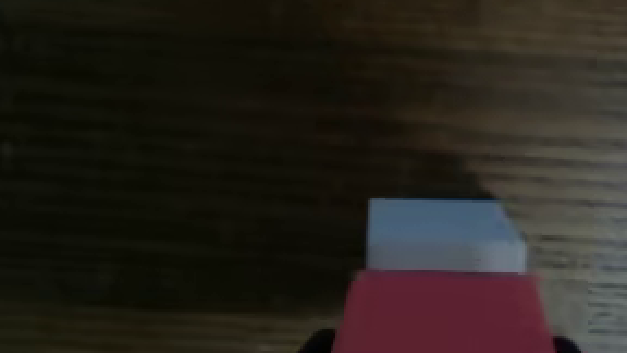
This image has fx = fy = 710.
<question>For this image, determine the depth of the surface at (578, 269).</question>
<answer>5.5 inches, roughly.</answer>
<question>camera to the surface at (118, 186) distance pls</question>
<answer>Close to 5.6 inches.</answer>
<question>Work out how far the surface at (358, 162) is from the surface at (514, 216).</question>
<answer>1.3 inches</answer>
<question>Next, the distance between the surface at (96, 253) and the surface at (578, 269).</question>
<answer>Somewhere around 3.7 inches.</answer>
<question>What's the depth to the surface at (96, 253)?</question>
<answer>5.7 inches or so.</answer>
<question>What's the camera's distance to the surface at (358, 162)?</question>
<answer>Roughly 5.4 inches.</answer>
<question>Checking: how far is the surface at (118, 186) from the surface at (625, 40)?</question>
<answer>4.0 inches or so.</answer>
